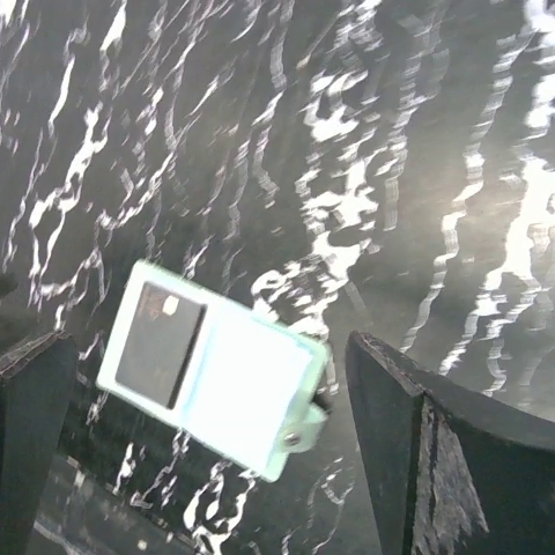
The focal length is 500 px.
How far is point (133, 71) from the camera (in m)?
0.381
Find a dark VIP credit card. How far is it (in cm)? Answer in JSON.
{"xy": [163, 332], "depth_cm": 36.8}
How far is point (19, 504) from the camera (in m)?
0.107
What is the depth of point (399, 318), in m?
0.308
